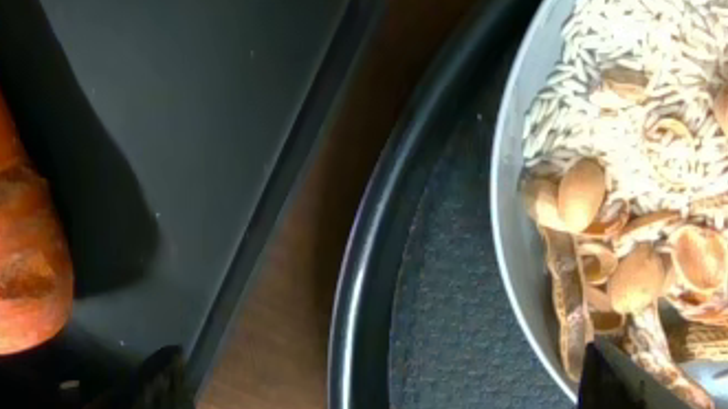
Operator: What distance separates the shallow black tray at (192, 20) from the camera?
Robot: I'd say 0.196 m.
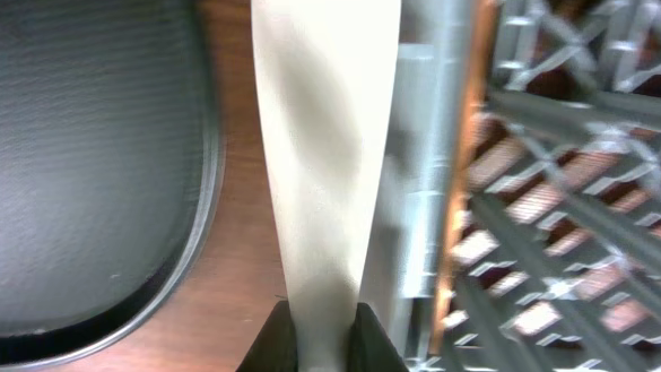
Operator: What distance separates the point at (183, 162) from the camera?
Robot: I'd say 0.207 m.
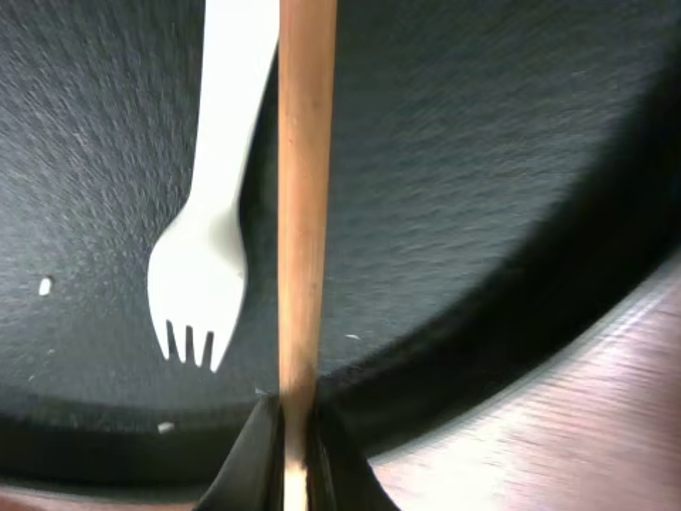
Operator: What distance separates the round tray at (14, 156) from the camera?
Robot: I'd say 0.118 m.
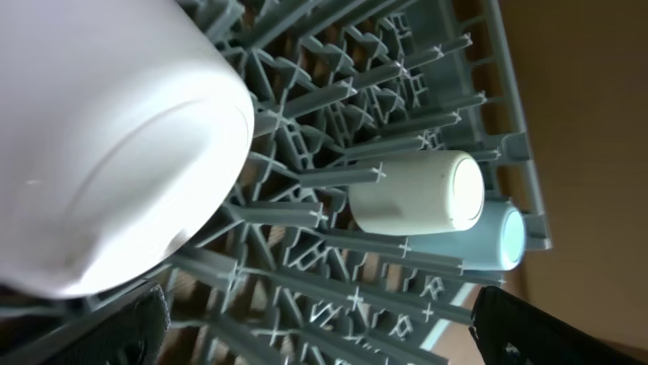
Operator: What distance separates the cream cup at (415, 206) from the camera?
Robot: I'd say 0.237 m.
